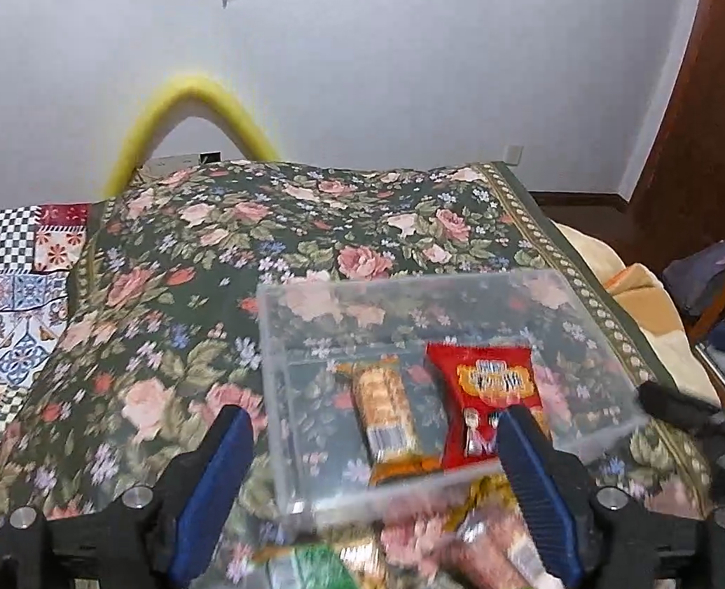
floral bedspread pixel = (x=251, y=240)
shallower of the spot at (x=647, y=157) and the spot at (x=422, y=180) = The spot at (x=422, y=180).
line length the spot at (x=513, y=146) to the spot at (x=566, y=136) = 298 mm.
depth to the red noodle packet = 306 mm.
